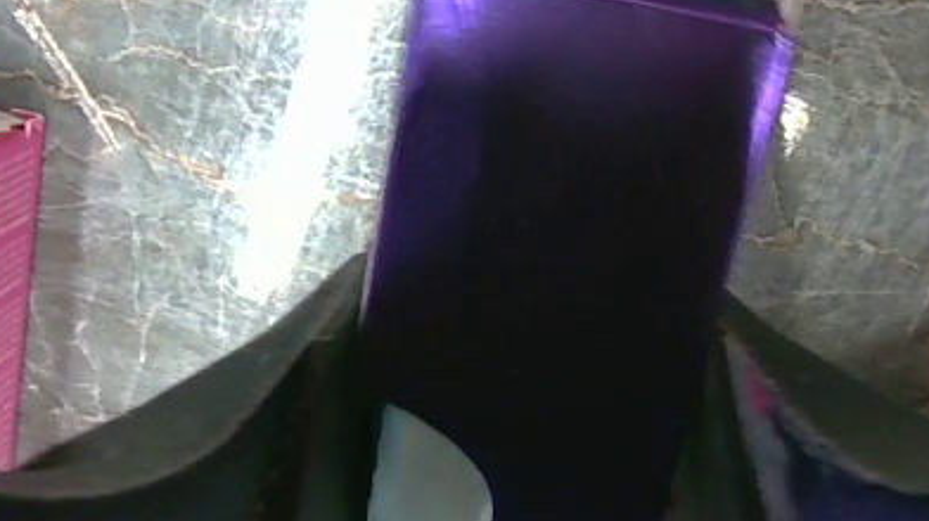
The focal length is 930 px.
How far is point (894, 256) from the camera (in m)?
0.150
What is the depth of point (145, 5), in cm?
15.1
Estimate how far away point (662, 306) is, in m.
0.104
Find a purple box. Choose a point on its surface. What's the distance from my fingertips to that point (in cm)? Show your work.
Where the fingertips would meet: at (521, 273), depth ≈ 14.9 cm
Purple box: at (598, 72), depth ≈ 9.7 cm
Forward = object depth - fingertip depth = 9.7 - 14.9 = -5.2 cm
Right of the fingertips ≈ 0.9 cm
Down from the fingertips ≈ -2.8 cm
Distance = sqrt(forward^2 + right^2 + down^2) = sqrt((-5.2)^2 + 0.9^2 + (-2.8)^2) = 6.0 cm
